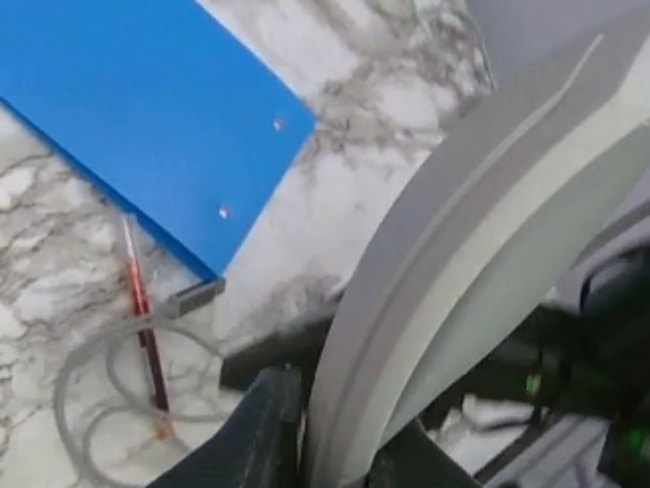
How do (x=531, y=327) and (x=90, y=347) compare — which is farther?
(x=90, y=347)

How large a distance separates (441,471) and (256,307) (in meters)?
0.478

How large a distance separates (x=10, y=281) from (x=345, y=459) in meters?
0.399

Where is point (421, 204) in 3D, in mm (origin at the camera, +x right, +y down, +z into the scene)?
(13, -5, 106)

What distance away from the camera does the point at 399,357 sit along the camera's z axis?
0.318 feet

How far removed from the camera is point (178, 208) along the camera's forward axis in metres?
0.517

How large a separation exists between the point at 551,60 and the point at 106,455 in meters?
0.422

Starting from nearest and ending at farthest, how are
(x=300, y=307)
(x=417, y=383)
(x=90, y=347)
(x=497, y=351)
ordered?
(x=417, y=383) < (x=497, y=351) < (x=90, y=347) < (x=300, y=307)

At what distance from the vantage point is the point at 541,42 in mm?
813

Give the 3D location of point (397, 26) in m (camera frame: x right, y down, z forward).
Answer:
(0.069, -0.202, 0.739)

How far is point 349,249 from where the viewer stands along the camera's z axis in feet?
2.090

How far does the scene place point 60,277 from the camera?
47.3cm

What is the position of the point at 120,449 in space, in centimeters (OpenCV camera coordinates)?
(-12.3, 12.5, 47.4)

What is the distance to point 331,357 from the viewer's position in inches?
4.31

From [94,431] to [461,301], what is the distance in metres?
0.409

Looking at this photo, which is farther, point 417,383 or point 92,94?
point 92,94

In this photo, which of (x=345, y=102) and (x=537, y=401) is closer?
(x=537, y=401)

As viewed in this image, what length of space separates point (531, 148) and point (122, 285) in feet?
1.419

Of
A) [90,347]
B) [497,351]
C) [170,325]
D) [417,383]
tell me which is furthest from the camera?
[170,325]

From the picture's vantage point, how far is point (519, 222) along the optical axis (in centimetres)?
9.4

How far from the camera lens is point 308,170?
624mm

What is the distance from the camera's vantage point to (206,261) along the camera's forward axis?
0.520 meters

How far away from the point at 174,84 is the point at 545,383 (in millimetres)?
319
